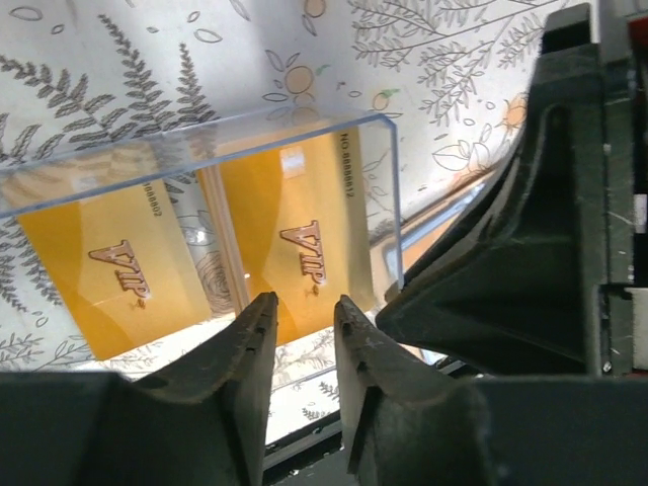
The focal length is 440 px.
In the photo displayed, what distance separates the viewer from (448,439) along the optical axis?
41 millimetres

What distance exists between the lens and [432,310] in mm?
150

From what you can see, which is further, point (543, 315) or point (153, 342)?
point (153, 342)

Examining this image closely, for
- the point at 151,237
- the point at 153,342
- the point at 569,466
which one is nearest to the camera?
the point at 569,466

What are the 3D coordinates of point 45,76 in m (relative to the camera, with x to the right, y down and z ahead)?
(-0.098, -0.058, 0.148)

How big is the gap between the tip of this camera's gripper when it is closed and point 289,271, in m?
0.023

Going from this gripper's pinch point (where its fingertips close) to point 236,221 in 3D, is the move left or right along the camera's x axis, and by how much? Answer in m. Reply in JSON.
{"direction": "left", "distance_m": 0.024}

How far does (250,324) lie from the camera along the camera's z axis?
0.109m

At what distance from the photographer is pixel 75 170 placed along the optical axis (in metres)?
0.152

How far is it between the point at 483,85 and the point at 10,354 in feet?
0.841

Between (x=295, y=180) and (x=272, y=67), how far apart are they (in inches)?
2.28

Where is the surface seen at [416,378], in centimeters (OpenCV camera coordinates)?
(1.6, 2.4, 7.7)

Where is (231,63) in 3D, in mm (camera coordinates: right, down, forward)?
(-37, -72, 173)

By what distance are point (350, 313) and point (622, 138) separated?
2.87 inches

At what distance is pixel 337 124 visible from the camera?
15.5 cm

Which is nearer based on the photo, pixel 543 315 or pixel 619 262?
pixel 619 262

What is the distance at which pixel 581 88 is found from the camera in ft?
0.259

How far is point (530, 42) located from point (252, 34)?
0.496ft

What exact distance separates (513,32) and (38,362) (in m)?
0.276

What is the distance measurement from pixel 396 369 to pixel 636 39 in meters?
0.084

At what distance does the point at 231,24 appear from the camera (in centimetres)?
16.8

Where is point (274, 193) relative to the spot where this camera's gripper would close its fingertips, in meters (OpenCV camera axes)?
(-0.010, -0.038, 0.005)

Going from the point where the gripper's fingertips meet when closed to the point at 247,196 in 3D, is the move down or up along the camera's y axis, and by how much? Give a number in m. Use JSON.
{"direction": "up", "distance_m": 0.036}

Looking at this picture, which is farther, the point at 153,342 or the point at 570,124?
the point at 153,342

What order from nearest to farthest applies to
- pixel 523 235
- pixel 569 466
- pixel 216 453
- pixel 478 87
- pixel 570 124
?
pixel 569 466, pixel 216 453, pixel 570 124, pixel 523 235, pixel 478 87

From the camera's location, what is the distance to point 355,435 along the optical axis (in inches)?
3.42

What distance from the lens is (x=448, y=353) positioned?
0.525 feet
